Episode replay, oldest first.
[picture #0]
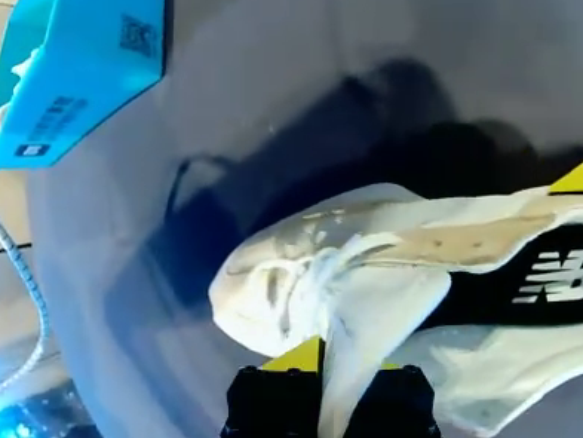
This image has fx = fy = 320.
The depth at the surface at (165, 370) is 0.34 meters.
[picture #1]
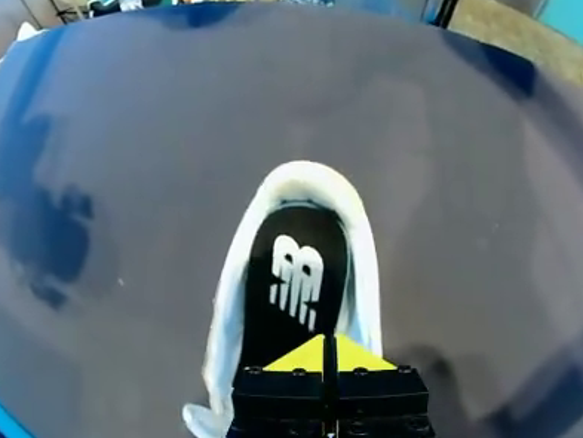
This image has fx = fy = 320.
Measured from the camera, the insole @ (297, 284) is 0.18 meters away.
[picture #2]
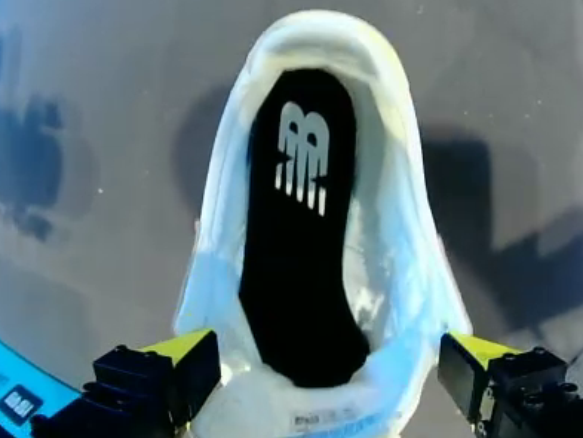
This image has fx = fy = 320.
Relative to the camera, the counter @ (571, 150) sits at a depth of 0.18 meters.
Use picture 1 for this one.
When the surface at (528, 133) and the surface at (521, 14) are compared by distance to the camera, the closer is the surface at (528, 133).
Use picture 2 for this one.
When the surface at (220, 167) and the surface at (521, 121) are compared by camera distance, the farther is the surface at (521, 121).
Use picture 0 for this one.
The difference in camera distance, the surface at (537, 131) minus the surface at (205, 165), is -0.12 meters.
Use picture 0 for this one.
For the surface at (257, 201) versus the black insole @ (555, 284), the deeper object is the surface at (257, 201).
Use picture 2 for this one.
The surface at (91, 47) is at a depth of 0.20 meters.
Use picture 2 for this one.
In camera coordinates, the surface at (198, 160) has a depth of 0.21 meters.
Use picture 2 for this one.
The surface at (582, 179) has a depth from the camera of 0.18 meters.
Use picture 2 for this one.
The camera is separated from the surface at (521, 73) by 0.17 meters.
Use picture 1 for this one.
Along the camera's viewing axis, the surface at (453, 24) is 1.35 meters out.
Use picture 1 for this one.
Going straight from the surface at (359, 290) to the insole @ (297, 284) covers 0.04 meters.
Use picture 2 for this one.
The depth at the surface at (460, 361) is 0.08 meters.
